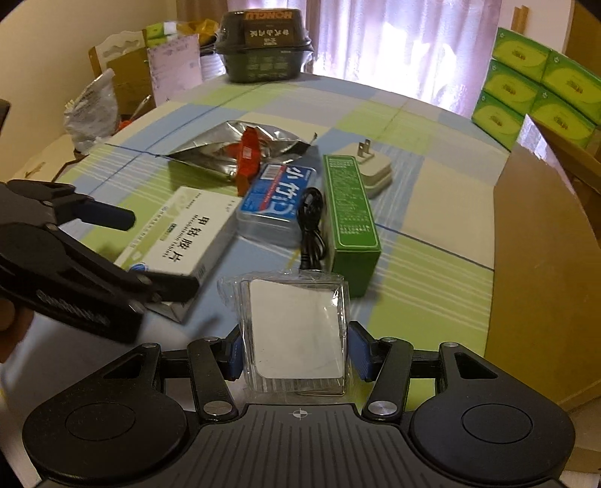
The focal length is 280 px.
Where along the depth axis is the white plug near column 372, row 169, counting from the camera, in centimetres? Tell me briefly.
27.4 cm, roughly.
How far is the white medicine box near column 184, row 240 from me, looking through this camera, in centimetres? Tell me briefly.
20.8 cm from the camera.
Given the blue box near column 276, row 203 and the dark tub near column 263, row 45, return the one farther from the camera. Answer in a sentence.
The dark tub is deeper.
